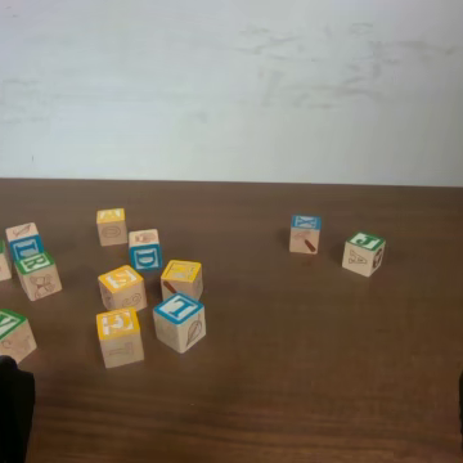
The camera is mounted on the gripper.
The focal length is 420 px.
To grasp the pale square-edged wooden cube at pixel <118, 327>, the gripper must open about 30 millimetres.
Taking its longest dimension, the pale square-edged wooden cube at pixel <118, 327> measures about 42 millimetres.
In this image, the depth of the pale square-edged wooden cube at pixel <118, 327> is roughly 315 millimetres.
